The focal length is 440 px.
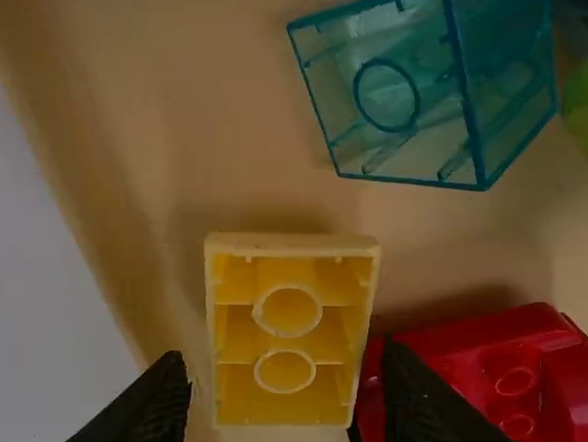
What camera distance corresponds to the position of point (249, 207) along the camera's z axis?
0.10m

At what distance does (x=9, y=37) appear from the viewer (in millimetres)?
81

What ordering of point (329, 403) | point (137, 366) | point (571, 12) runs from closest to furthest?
point (571, 12) → point (329, 403) → point (137, 366)

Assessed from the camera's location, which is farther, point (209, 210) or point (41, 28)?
point (209, 210)

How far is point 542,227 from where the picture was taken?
0.11 metres

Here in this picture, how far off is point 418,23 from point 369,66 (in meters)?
0.01

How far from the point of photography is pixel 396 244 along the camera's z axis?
0.359 ft

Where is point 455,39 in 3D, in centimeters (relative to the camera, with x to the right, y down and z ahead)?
(2.3, -2.5, 6.1)

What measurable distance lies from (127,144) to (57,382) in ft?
0.28

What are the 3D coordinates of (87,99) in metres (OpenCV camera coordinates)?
(-0.043, -0.025, 0.089)

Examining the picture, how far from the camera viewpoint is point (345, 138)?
0.09 metres

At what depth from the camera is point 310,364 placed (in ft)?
0.30

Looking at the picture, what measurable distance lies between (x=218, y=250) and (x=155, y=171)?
0.03 m

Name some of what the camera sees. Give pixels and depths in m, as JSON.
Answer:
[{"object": "yellow brick", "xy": [289, 385], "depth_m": 0.093}, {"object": "translucent teal brick", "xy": [395, 97], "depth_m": 0.074}]

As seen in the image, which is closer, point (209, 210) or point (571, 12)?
point (571, 12)

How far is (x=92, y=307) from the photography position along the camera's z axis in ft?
0.39

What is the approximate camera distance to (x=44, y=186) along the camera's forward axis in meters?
0.10

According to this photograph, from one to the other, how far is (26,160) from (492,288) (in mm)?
121
